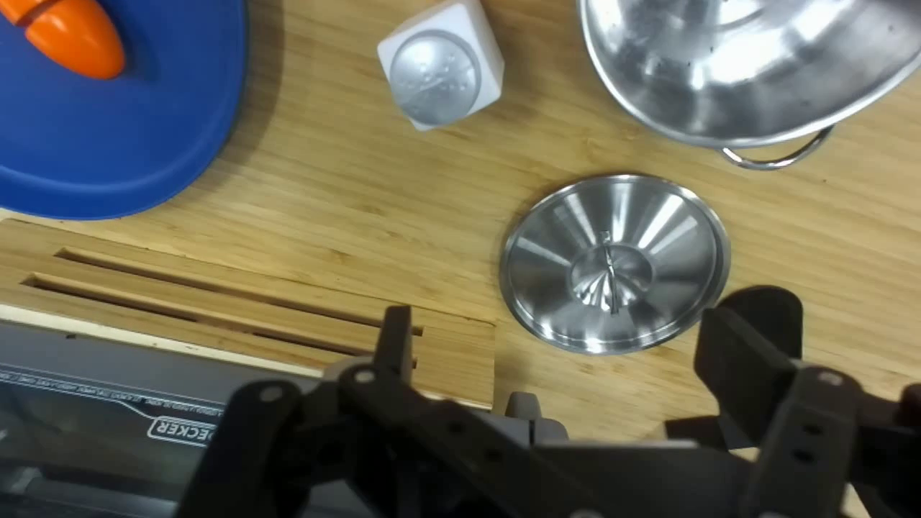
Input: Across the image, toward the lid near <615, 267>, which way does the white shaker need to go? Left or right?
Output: Right.
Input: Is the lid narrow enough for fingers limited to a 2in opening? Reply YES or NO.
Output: NO.
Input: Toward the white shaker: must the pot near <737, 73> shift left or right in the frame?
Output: Left.
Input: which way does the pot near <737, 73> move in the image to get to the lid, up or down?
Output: Down.
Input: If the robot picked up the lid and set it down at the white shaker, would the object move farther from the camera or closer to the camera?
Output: Closer.
